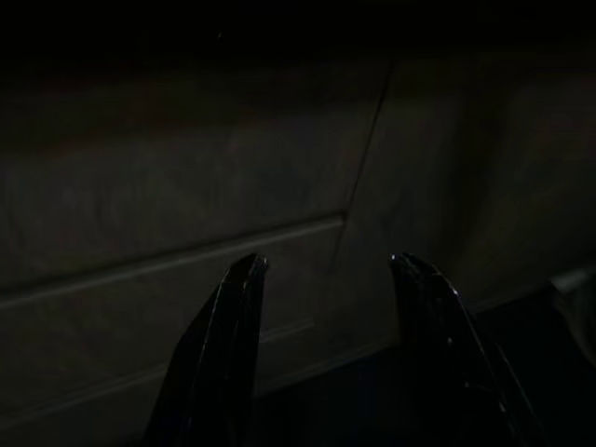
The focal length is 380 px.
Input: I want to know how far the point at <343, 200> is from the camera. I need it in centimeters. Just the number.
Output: 33.1
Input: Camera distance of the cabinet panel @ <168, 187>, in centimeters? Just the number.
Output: 25.8
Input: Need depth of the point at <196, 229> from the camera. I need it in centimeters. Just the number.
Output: 29.5
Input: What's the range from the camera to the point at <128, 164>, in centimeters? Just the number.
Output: 23.6
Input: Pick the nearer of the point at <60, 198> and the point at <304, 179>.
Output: point at <60, 198>
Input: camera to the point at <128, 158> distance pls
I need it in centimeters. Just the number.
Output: 23.3
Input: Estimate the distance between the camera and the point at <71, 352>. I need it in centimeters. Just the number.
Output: 36.1
